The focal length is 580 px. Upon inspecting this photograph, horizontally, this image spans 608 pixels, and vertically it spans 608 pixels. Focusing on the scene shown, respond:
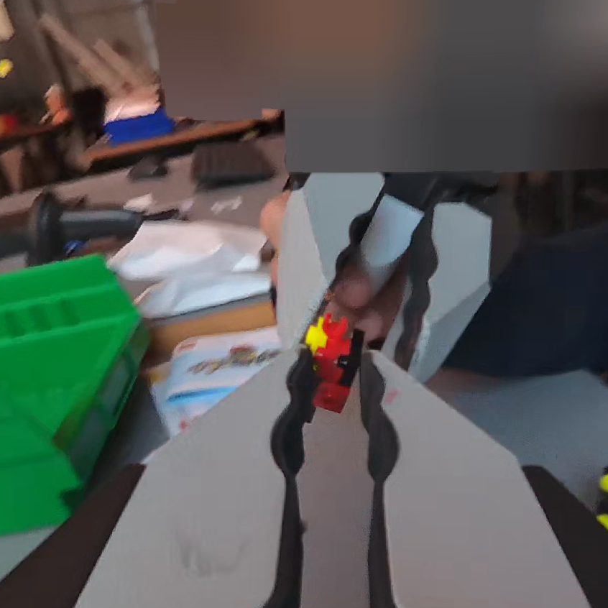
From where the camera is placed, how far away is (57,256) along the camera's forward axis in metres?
0.781

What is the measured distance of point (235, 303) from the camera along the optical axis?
0.544 meters

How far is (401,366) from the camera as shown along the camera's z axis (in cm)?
16.9

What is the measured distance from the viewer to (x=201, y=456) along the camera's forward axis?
0.094 metres

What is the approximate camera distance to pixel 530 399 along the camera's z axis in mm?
352

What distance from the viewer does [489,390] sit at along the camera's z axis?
0.374 meters

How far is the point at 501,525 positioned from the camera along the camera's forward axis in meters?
0.077
